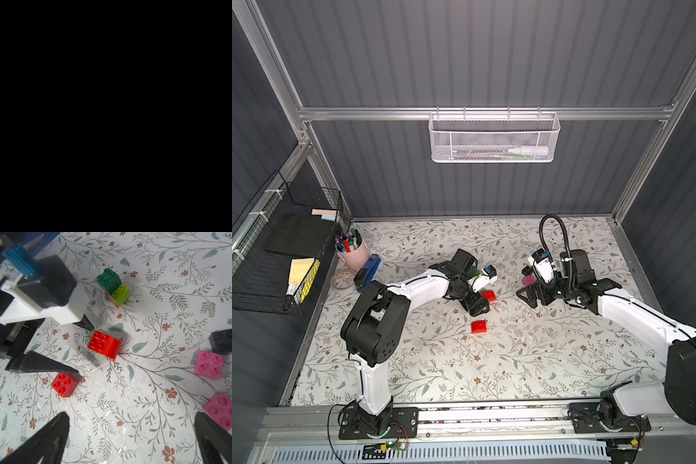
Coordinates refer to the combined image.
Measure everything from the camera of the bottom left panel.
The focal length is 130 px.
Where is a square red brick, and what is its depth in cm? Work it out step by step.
Position in the image: (64, 385)
Edge pixels: (55, 378), (74, 390)
Size in pixels = sqrt((74 - 55)^2 + (390 - 378)^2) = 22 px
Real size: about 4.2 cm
Distance = focal length * real size / size in pixels = 130 * 4.2 / 22 = 24.8 cm
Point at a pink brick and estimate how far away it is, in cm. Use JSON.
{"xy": [222, 413], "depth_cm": 16.1}
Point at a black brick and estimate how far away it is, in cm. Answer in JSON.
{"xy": [225, 341], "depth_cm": 18.6}
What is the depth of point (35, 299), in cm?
12.2
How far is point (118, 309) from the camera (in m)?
0.276
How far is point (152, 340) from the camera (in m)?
0.235
